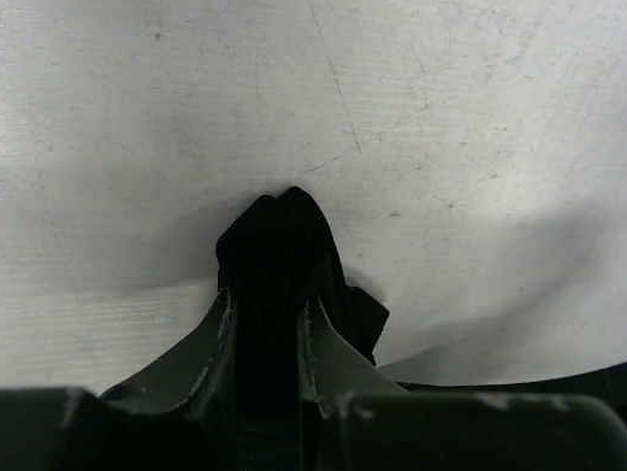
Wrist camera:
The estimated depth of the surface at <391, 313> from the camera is 20.5 cm.
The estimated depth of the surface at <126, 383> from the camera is 7.6 cm.
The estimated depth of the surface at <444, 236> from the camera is 19.2 cm.
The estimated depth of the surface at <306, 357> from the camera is 9.1 cm.
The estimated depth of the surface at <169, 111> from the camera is 12.7 cm.
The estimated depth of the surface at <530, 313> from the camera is 24.6 cm.
